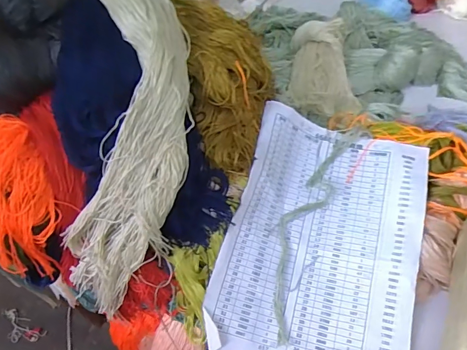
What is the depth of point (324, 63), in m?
0.596
